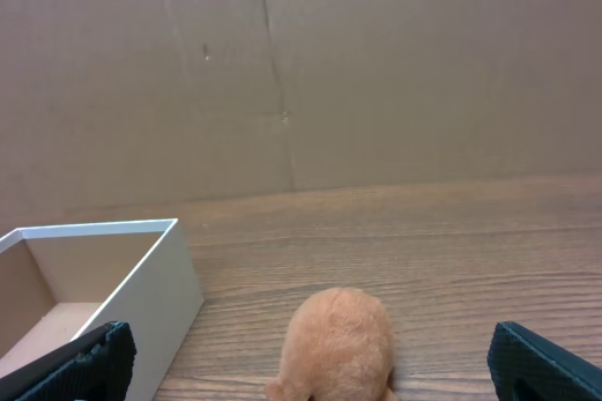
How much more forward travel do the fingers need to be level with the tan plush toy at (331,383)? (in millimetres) 83
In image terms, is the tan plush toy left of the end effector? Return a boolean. False
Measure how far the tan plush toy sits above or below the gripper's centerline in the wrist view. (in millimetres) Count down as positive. 112
